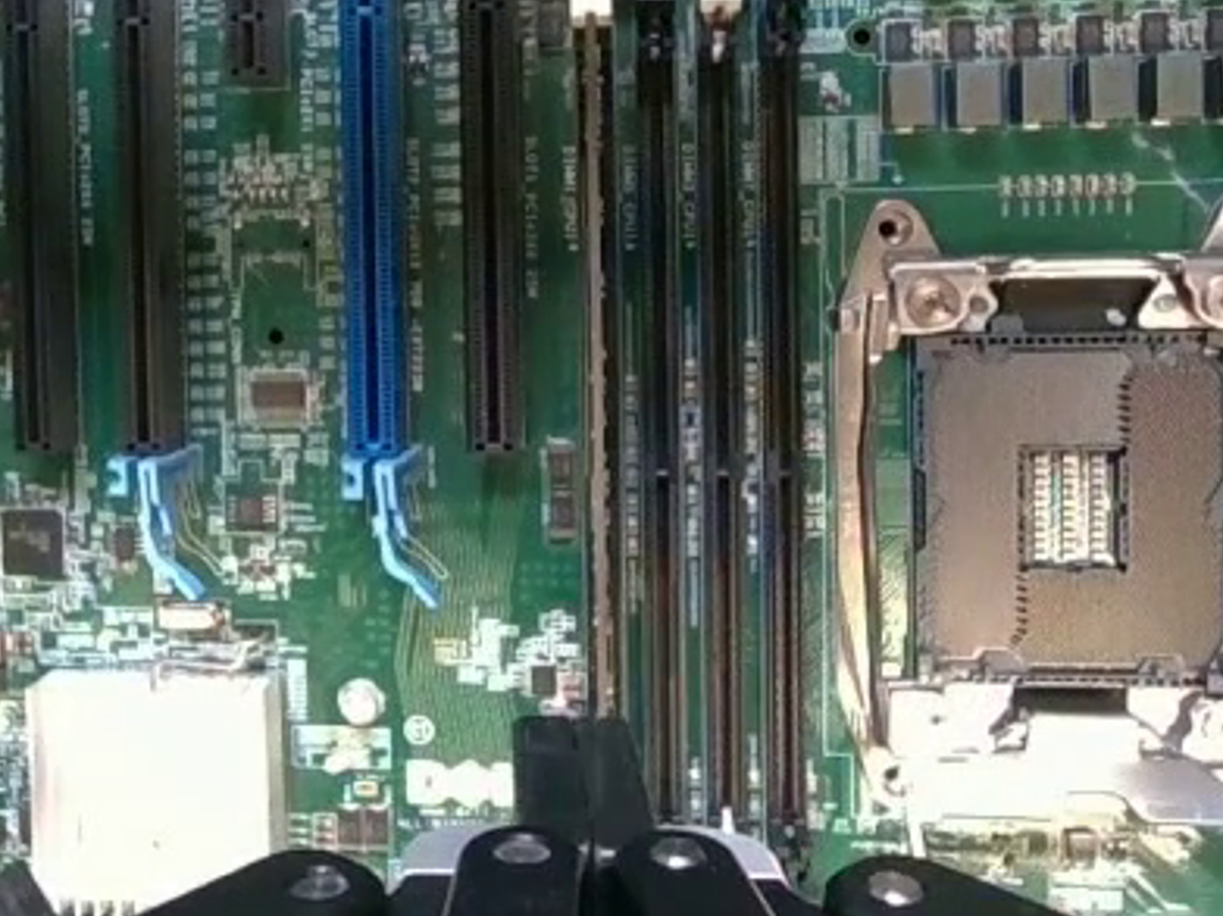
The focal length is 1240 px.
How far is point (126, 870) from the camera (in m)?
0.220
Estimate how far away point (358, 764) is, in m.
0.221
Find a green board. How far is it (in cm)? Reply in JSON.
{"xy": [261, 311], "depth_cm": 22.2}
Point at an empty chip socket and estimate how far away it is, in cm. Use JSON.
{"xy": [1086, 498], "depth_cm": 20.5}
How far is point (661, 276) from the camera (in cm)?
21.1
